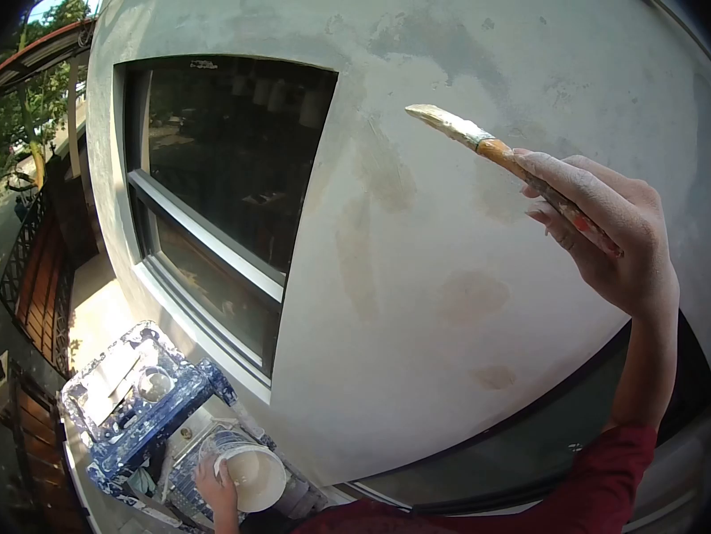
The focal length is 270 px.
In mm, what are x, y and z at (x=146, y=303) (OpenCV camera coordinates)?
(-1164, 193, 1192)

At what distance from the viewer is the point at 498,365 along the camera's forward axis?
1.089ft

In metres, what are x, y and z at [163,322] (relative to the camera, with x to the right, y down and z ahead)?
(-0.958, 0.271, 1.102)

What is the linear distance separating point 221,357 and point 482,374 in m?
0.925

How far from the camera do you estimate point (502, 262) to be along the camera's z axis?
0.278m

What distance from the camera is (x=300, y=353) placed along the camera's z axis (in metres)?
0.568

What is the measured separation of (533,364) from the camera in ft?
1.006

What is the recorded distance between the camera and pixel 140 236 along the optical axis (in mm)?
1002

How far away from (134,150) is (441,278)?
123.6 centimetres

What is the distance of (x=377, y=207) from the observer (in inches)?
12.78

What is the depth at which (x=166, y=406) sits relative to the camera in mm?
282

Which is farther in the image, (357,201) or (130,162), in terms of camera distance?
(130,162)

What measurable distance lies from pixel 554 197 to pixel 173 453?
2585mm

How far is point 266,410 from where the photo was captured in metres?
0.897

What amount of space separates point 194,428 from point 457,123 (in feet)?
8.099

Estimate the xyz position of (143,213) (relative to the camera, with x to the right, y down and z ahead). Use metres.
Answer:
(-0.953, -0.246, 0.941)

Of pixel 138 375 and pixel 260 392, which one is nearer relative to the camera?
pixel 138 375

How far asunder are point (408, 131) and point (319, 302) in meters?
0.303

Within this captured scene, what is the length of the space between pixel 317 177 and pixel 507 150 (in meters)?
0.255

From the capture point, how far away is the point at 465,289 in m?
0.315
